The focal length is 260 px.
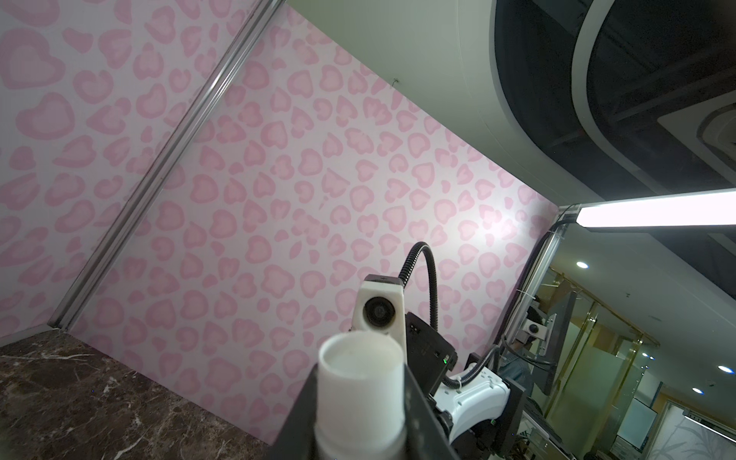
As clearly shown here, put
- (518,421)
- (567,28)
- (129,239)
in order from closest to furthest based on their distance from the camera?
(518,421) < (129,239) < (567,28)

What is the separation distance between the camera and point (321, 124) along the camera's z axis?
72.4 centimetres

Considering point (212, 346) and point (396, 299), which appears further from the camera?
point (212, 346)

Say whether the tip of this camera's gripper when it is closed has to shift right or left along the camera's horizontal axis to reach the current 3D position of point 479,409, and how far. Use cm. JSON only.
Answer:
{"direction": "right", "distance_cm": 16.0}

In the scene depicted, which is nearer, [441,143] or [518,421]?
[518,421]

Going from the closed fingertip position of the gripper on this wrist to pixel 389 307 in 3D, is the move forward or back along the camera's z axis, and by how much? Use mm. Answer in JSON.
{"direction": "forward", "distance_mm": 85}

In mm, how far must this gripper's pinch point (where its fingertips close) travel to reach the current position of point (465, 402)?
304

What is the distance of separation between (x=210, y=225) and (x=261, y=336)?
12.03 inches

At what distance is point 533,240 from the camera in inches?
31.45

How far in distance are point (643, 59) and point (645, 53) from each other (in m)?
0.029

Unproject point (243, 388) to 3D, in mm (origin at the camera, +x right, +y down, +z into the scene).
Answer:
(-302, 394, 682)

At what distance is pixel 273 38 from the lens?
0.702m

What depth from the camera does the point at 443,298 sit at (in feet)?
2.518

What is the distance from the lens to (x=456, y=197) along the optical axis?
78.2cm

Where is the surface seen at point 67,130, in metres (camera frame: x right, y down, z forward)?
(-0.480, -0.153, 0.424)

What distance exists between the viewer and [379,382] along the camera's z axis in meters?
0.061

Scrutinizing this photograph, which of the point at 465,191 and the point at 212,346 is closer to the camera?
the point at 212,346

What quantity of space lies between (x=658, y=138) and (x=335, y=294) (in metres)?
2.465

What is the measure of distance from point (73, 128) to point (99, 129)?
4.2cm

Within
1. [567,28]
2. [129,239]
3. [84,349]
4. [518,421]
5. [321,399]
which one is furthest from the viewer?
[567,28]

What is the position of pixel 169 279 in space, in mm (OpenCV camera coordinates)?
(-482, 119, 658)

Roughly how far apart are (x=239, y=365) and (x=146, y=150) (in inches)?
21.35

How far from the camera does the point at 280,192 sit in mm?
705

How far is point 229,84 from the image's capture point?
0.682 meters

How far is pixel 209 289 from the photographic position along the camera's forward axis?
2.210ft

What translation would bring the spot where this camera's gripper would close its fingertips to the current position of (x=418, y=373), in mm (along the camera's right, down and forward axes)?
(59, 78, 153)

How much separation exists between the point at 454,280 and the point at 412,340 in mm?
567
